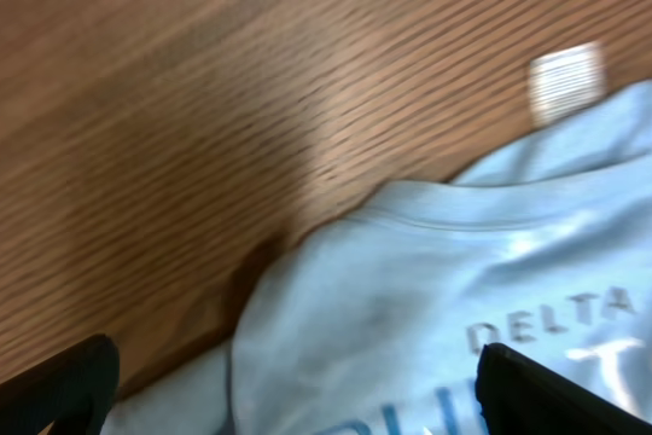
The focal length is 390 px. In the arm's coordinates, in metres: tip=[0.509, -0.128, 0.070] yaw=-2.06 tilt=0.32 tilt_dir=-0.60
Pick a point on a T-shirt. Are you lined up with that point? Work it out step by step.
T-shirt: at (524, 255)
Spot straight below the gripper: (291, 274)
Offset right in the image ~ 0.102 m
Offset up in the image ~ 0.009 m
Image right, in the arm's axes = (cos(yaw), sin(yaw)) = (cos(-2.06), sin(-2.06)) = (-0.470, -0.883)
Image up, in the arm's axes = (-sin(yaw), cos(yaw)) = (0.883, -0.470)
Move = offset right * image right + offset up * image up = 0.102 * (-0.470, -0.883) + 0.009 * (0.883, -0.470) = (-0.040, -0.094) m
New position = tip + move = (0.509, -0.128) + (-0.040, -0.094) = (0.469, -0.222) m
Distance to move = sqrt((-0.040)**2 + (-0.094)**2) = 0.102 m
Lined up (within 0.02 m)? 0.102 >= 0.02, so no
